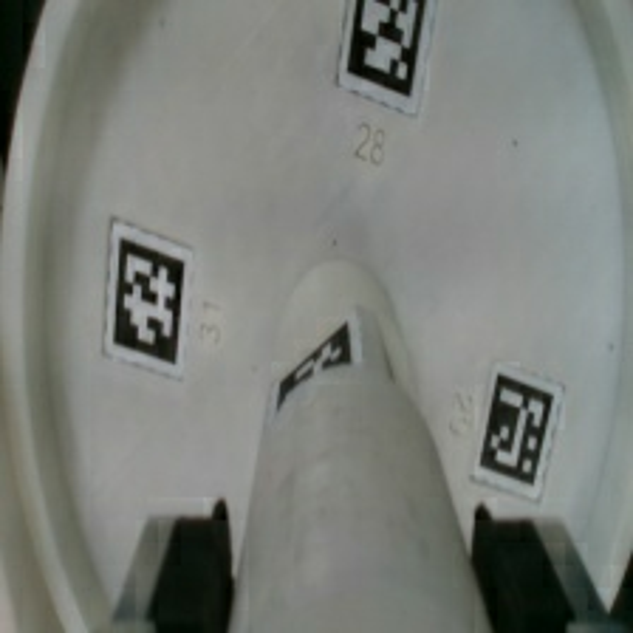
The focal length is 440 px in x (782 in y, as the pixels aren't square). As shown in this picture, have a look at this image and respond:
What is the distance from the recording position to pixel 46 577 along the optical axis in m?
0.149

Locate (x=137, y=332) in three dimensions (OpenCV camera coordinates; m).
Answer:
(-0.060, 0.004, 0.147)

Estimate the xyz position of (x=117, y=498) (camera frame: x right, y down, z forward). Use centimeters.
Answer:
(-7.1, 3.7, 15.6)

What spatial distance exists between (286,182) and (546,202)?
83mm

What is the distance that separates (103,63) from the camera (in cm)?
13.2

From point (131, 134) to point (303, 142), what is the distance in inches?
2.06

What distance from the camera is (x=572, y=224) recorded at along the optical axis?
0.473 feet

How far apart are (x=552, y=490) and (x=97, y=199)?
0.163 metres

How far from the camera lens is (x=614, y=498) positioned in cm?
15.1

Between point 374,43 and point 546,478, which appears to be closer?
point 374,43

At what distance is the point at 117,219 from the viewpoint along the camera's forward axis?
5.53 inches

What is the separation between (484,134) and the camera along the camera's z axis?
0.457ft

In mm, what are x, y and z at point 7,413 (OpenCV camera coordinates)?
(-97, 18, 138)

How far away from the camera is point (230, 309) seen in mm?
146

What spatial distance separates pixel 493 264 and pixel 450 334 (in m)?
0.019

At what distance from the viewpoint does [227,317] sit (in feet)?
0.481

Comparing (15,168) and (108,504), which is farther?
(108,504)

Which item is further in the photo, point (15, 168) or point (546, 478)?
point (546, 478)

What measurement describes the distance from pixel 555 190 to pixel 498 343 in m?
0.032

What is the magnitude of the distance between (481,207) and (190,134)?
0.303 ft

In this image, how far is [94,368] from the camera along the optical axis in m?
0.148
